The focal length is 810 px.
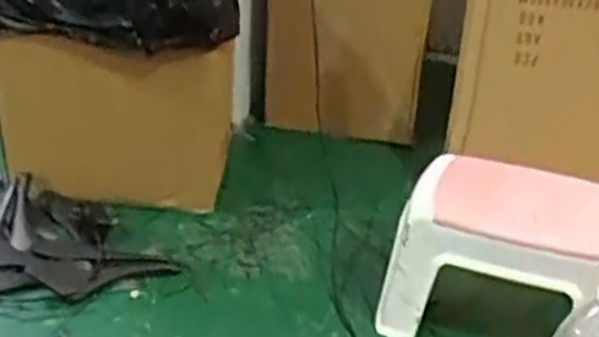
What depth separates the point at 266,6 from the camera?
169.0cm

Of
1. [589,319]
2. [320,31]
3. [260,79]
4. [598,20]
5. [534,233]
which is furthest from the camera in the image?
[260,79]

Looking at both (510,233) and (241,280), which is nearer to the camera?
(510,233)

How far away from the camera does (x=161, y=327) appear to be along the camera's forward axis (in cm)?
113.1

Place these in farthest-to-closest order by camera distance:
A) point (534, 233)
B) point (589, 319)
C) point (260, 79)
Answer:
1. point (260, 79)
2. point (534, 233)
3. point (589, 319)

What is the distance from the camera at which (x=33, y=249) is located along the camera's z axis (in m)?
1.23

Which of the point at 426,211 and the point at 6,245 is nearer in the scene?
the point at 426,211

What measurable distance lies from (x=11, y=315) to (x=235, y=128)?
709 mm

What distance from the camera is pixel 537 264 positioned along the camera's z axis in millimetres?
1056

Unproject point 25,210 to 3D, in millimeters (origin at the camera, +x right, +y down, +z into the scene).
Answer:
(-446, 67, 1293)

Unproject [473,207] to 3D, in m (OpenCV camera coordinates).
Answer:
(0.240, 0.054, 1.133)

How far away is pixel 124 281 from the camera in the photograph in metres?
1.21

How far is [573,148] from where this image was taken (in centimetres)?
140.3

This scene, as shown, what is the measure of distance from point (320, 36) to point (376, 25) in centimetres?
16.8

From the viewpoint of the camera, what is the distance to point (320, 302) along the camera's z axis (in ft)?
3.99

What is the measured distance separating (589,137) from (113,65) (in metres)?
0.80

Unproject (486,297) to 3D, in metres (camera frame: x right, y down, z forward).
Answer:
(0.269, 0.185, 1.175)

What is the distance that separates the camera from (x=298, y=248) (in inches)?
52.26

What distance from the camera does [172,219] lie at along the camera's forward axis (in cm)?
139.6

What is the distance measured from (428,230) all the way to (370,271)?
0.794ft

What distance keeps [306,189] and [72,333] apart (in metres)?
0.53

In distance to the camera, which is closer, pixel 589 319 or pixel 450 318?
pixel 589 319

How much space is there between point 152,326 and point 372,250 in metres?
0.41
